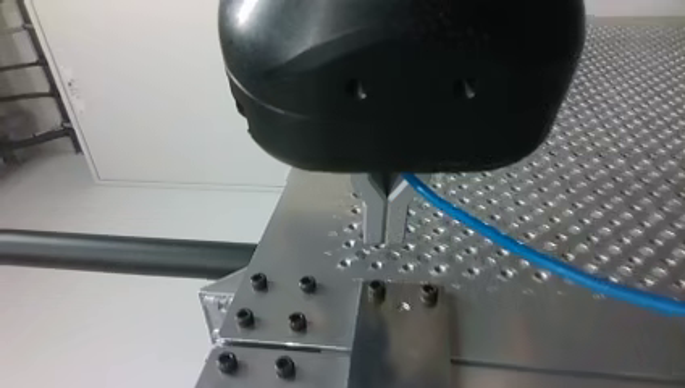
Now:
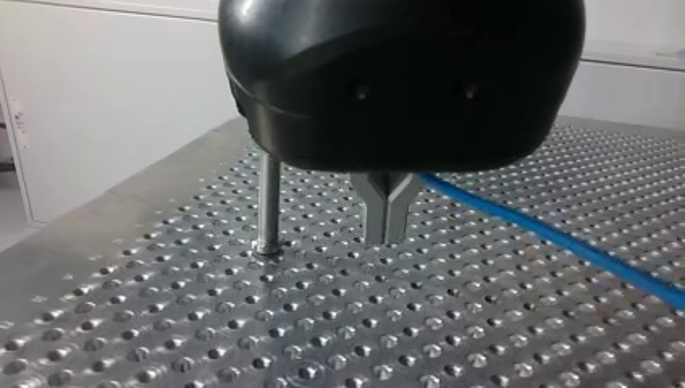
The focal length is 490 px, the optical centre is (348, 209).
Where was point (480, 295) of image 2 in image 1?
[593, 154]
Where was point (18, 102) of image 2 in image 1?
[69, 70]
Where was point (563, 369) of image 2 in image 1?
[656, 185]
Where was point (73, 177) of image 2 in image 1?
[131, 133]
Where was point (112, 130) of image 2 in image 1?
[162, 84]
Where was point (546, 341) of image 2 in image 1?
[642, 173]
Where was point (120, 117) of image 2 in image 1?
[169, 71]
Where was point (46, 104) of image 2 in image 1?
[96, 68]
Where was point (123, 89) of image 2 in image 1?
[169, 44]
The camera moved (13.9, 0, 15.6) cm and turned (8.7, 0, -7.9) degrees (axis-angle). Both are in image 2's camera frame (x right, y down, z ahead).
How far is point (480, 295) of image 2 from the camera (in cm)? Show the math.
In image 1: (593, 154)
Lens distortion: small
Corrected for the turn = (593, 154) rotated by (-8.7, 0, 7.9) degrees = (593, 263)
Parallax in x = 593 - 480 = 113 px
Pixels from centre = 593 - 348 = 245 px
Depth = (focal length * move right - pixels from centre * move ahead) / parallax = (490 * 13.9 - 245 * 15.6) / 113 = (6811 - 3822) / 113 = 2989 / 113 = 26.5 cm
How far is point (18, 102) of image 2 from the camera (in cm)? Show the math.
In image 1: (69, 70)
Lens distortion: small
Corrected for the turn = (69, 70) rotated by (-8.7, 0, 7.9) degrees = (95, 112)
Parallax in x = 95 - 18 = 77 px
Pixels from centre = 95 - 348 = -253 px
Depth = (focal length * move right - pixels from centre * move ahead) / parallax = (490 * 13.9 - (-253) * 15.6) / 77 = (6811 - (-3946.8)) / 77 = 10757.8 / 77 = 139.7 cm
